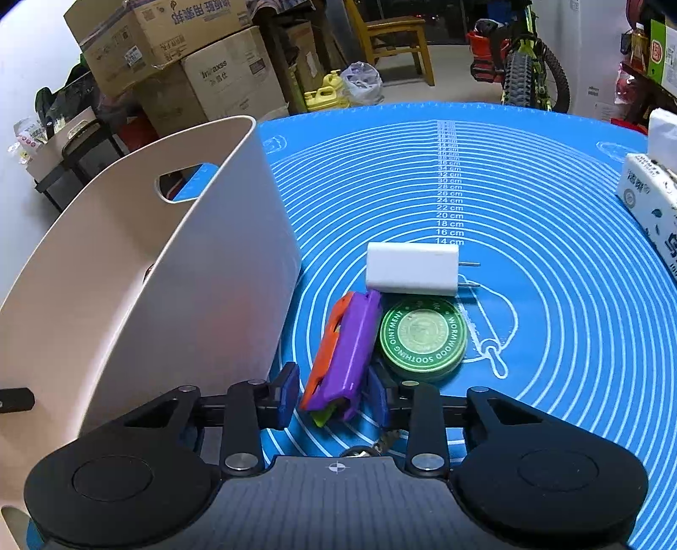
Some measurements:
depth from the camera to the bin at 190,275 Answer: 10.9 centimetres
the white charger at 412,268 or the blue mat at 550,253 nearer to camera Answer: the white charger
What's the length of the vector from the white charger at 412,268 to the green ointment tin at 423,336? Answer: 3.6 centimetres
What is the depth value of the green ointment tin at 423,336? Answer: 16.3 centimetres
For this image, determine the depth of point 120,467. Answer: 4.6 centimetres
